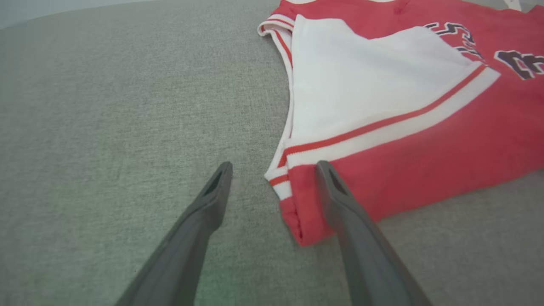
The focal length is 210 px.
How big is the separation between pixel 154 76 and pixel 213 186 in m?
0.117

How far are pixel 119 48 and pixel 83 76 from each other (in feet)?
0.136

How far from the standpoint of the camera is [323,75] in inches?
5.78

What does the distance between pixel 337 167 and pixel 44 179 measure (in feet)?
0.543

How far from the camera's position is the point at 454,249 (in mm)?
98

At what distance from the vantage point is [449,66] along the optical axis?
0.470 ft

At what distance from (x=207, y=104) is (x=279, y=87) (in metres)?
0.051

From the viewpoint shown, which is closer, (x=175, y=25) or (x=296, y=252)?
(x=296, y=252)

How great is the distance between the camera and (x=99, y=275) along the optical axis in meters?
0.092

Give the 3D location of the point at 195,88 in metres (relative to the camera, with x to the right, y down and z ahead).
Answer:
(-0.055, -0.052, 0.146)

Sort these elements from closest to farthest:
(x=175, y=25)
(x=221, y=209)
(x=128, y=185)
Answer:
(x=221, y=209) → (x=128, y=185) → (x=175, y=25)

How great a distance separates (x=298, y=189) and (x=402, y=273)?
5.7 centimetres

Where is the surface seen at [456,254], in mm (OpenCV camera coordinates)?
(91, 46, 97)

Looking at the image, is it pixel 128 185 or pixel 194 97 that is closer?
pixel 128 185

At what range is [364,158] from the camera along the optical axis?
0.109 meters

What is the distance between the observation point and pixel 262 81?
0.150 meters

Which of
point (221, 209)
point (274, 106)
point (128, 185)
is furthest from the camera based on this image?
point (274, 106)

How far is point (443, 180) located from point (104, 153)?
19.5cm

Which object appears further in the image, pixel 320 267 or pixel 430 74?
pixel 430 74

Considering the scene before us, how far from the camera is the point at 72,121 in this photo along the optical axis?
0.131 m

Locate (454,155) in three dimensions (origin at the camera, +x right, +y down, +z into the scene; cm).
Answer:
(10.3, -0.3, 11.2)

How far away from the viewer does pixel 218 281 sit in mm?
92

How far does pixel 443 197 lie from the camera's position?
112mm
